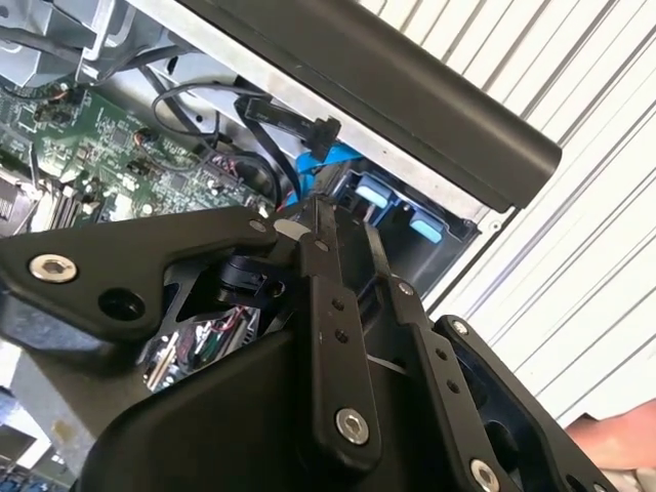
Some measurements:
1. Give me the depth of point x=238, y=56. In centimetres, please. Leave out the unit.
16.9
2. Give me the depth of point x=256, y=367. In centimetres, please. Leave out the unit.
7.7
3. Give me the depth of point x=244, y=272. In centimetres, please. Leave out the unit.
10.8
